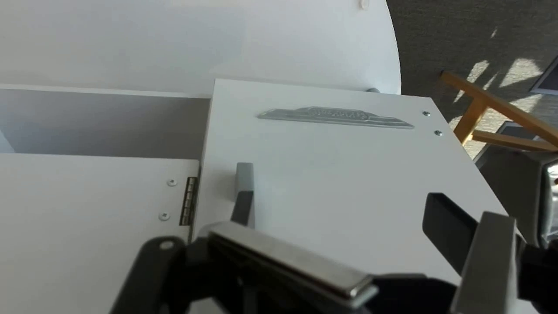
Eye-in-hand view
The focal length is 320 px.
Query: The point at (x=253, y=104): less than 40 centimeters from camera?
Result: yes
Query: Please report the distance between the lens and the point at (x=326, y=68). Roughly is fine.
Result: around 40 centimeters
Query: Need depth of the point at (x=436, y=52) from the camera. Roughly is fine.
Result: around 125 centimeters
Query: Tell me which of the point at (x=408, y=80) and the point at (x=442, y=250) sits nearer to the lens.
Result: the point at (x=442, y=250)
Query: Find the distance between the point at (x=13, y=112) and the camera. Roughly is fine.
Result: around 35 centimeters
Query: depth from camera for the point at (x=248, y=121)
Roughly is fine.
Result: around 31 centimeters
